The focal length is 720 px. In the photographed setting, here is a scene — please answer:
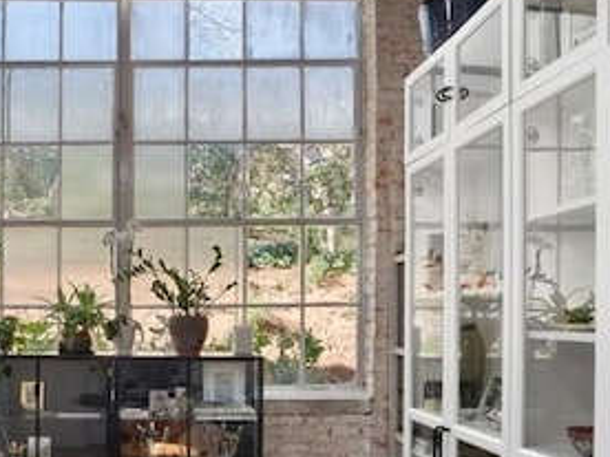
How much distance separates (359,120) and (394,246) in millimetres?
831

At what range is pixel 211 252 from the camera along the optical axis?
438 centimetres

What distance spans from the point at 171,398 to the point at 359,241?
5.09 ft

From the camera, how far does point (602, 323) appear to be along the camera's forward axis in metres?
2.02

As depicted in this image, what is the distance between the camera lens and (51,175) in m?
4.27

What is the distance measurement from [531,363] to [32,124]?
3.22 m

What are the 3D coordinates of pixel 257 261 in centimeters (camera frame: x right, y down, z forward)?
(-30, 21, 443)

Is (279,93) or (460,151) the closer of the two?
(460,151)

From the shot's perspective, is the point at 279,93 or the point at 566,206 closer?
the point at 566,206

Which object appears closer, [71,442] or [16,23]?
[71,442]

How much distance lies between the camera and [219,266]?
4.35 meters

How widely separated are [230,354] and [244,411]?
1.15 feet

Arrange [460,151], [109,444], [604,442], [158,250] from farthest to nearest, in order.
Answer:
[158,250], [109,444], [460,151], [604,442]

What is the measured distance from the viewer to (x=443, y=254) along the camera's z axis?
3.05m

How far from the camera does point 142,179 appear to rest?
4361 mm

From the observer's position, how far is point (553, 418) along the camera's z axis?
2300 mm

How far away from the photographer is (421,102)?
11.0 ft

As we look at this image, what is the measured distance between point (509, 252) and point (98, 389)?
229cm

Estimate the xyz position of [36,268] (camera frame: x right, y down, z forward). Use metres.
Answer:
(-1.64, 0.23, 4.18)

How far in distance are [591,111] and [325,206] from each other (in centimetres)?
247

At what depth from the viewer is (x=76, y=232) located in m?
4.25

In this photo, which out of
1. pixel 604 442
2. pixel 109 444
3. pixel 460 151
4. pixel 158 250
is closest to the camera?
pixel 604 442

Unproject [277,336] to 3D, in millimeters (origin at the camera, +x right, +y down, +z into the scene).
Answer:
(-180, 663, 4386)
